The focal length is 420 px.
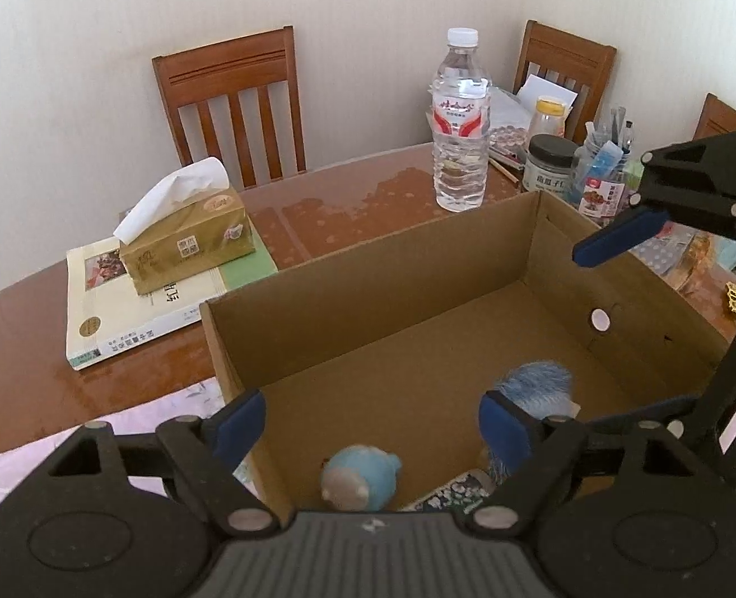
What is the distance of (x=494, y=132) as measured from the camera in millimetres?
651

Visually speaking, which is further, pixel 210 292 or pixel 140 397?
pixel 210 292

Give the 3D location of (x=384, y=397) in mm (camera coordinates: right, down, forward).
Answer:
(13, 76, 318)

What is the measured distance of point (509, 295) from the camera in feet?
1.27

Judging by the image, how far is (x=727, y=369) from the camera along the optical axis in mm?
99

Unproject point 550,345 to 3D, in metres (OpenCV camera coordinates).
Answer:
(0.163, 0.041, 0.347)

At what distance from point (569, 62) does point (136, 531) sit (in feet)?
4.85

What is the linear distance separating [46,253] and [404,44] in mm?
1321

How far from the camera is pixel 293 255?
45.2cm

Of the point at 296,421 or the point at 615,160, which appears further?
the point at 615,160

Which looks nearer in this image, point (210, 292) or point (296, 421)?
point (296, 421)

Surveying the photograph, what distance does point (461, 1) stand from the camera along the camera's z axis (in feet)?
3.62

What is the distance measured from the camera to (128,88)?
2.902 feet

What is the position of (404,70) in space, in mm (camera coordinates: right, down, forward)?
(118, -744, 1211)

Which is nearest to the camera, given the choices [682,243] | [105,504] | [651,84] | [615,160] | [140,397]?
[105,504]

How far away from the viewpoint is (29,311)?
1.305 ft

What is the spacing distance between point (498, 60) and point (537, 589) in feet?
5.35

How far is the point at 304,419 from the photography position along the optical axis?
0.30 meters

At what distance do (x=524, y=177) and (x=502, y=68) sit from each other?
111.8 cm

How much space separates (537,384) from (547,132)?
0.50 m

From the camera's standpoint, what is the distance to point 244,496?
0.218 ft

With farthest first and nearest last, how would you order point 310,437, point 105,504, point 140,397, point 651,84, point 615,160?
point 651,84 → point 615,160 → point 140,397 → point 310,437 → point 105,504

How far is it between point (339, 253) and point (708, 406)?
228 millimetres
